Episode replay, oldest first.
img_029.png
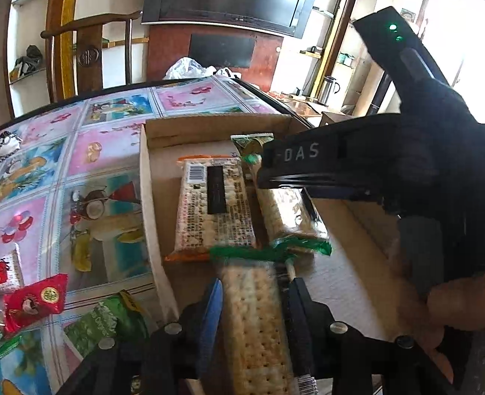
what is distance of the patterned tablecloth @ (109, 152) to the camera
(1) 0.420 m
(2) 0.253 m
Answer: (2)
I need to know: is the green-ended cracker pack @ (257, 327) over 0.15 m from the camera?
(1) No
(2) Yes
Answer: (1)
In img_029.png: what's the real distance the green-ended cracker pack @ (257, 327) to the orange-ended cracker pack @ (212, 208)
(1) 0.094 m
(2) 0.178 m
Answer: (1)
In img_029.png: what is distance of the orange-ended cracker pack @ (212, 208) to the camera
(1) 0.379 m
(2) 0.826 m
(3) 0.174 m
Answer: (3)
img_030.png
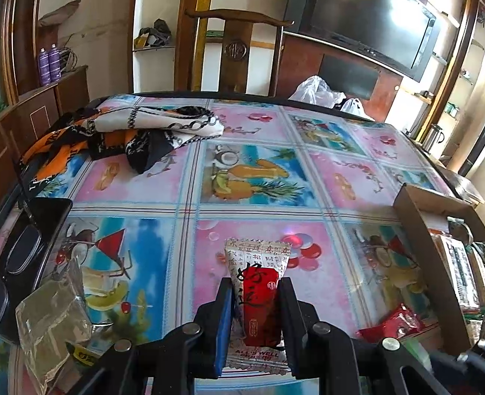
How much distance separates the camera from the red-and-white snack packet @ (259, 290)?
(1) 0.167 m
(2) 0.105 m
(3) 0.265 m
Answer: (2)
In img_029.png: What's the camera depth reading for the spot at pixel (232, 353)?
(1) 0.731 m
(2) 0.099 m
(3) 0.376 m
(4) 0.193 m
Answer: (2)
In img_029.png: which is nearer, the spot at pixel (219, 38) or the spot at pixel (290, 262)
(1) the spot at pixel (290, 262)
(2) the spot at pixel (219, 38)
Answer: (1)
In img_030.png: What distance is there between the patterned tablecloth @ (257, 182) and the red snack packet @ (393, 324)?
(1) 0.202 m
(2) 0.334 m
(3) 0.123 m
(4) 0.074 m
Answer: (1)
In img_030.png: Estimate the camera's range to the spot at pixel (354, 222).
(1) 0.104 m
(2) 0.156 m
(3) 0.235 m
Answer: (3)
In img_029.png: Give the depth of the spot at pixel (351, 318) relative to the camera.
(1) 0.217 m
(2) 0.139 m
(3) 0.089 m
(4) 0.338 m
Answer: (2)
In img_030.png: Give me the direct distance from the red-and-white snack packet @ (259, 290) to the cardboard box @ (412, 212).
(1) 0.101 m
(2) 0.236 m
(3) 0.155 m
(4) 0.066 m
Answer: (2)
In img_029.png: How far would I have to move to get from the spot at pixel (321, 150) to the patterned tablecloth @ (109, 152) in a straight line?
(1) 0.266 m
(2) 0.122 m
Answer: (1)
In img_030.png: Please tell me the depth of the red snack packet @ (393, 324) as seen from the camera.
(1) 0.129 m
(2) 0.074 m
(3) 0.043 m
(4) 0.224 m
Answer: (1)
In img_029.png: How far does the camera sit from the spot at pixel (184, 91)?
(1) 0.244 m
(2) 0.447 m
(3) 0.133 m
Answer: (2)
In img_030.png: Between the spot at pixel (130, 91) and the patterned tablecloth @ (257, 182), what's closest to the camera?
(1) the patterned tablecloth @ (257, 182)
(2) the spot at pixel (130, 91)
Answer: (1)
